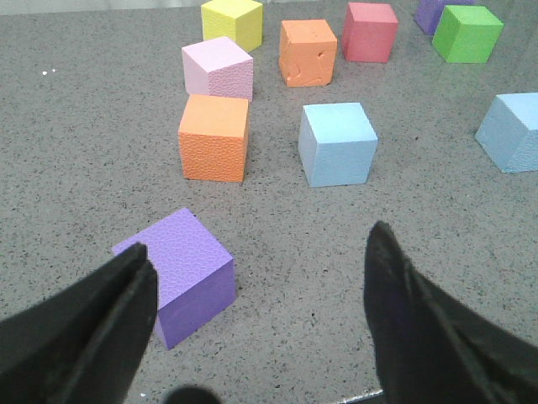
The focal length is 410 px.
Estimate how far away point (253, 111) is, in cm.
49.6
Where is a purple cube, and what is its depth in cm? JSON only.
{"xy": [193, 264], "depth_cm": 27.4}
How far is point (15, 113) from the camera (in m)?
0.47
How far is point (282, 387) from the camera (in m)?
0.28
